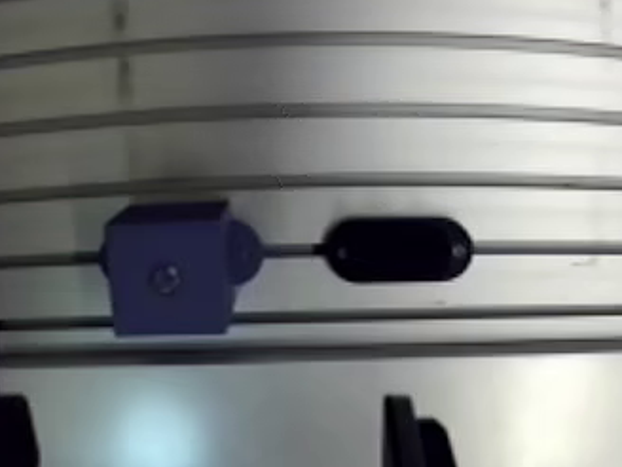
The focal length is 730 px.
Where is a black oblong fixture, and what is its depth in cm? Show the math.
Pixel: (378, 249)
Opposite edges: (319, 249), (473, 249)
Span in pixels = 473 − 319 = 154 px
True span ≈ 10.9 cm
Distance from the camera = focal length × true span / span in pixels = 730 × 10.9 / 154 = 51.7 cm
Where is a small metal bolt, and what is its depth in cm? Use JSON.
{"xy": [165, 276], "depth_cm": 44.9}
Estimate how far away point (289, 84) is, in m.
0.48
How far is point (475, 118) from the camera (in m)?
0.49
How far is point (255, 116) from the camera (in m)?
0.49
